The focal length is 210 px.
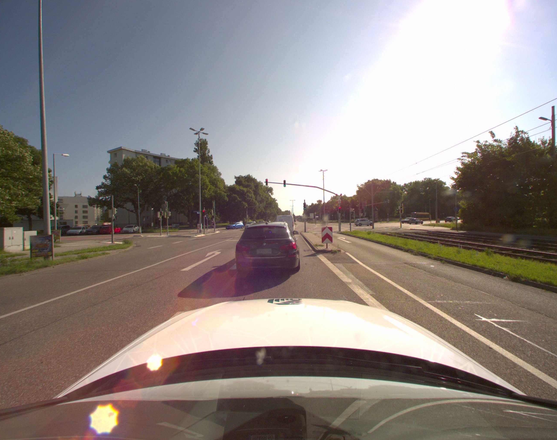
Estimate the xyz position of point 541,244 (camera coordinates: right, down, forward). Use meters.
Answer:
(15.28, 1.43, 11.97)

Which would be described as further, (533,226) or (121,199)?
(121,199)

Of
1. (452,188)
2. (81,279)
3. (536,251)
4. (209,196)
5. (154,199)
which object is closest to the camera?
(81,279)

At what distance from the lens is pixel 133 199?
47.0m

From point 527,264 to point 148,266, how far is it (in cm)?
1235

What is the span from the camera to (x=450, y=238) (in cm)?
1723

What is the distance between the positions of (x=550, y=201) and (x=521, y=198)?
1877 millimetres

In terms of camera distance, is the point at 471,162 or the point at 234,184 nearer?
the point at 471,162

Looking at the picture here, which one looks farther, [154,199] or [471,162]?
[154,199]

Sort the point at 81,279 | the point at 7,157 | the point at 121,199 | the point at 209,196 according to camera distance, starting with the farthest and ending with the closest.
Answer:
the point at 209,196 > the point at 121,199 > the point at 7,157 > the point at 81,279

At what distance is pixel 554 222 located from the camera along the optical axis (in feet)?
59.4

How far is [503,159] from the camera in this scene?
19.8 metres

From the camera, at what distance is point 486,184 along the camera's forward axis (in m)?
23.7

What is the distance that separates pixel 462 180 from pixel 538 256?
807 inches

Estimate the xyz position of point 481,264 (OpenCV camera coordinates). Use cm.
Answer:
(615, 134, 628)

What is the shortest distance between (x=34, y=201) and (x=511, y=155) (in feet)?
163

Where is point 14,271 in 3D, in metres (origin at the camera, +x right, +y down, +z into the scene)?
(-8.93, 1.70, 7.24)

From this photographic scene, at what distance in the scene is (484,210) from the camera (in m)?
24.5

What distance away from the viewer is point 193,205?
55764 mm

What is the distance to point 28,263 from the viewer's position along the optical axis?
8.98 m

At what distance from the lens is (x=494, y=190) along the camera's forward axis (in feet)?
74.7

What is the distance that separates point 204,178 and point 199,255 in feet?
140

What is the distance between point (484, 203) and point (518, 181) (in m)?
5.16
